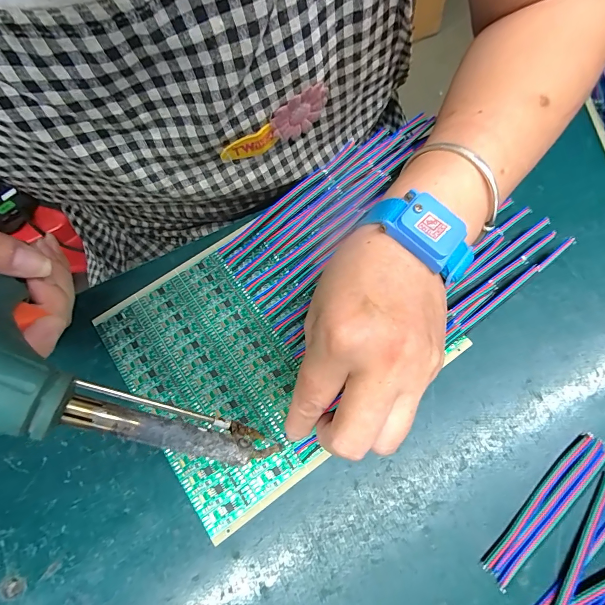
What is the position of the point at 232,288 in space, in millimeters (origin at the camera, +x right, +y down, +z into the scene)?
(-48, -8, 244)

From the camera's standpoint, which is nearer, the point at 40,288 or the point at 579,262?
the point at 40,288

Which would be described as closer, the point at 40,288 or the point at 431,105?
the point at 40,288

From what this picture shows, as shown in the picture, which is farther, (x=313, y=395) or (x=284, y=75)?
(x=284, y=75)

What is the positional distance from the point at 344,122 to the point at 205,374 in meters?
0.196

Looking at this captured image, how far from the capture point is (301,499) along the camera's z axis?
0.192 metres

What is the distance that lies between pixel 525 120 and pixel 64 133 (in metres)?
0.244

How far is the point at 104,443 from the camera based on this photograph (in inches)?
8.41

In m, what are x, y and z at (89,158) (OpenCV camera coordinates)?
(-0.114, -0.076, 0.196)

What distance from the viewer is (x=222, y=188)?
23.8cm

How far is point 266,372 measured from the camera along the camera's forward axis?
0.721 ft

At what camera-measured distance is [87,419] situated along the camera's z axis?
0.469 feet

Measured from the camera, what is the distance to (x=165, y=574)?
0.183m

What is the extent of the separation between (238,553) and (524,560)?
0.510 ft

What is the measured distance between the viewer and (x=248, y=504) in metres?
0.192

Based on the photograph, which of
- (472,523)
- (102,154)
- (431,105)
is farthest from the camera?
(431,105)

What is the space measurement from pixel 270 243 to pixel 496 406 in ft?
0.609

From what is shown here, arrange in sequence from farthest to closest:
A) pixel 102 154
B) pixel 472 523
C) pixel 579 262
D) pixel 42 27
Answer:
pixel 579 262 → pixel 102 154 → pixel 472 523 → pixel 42 27

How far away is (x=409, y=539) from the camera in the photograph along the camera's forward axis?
0.178 m

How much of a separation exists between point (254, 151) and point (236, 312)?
0.103 metres

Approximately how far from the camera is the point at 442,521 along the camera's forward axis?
0.590 feet

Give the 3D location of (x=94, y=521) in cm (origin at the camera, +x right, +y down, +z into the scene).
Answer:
(-12.0, 12.8, 19.6)

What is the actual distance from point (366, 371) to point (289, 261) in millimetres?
124
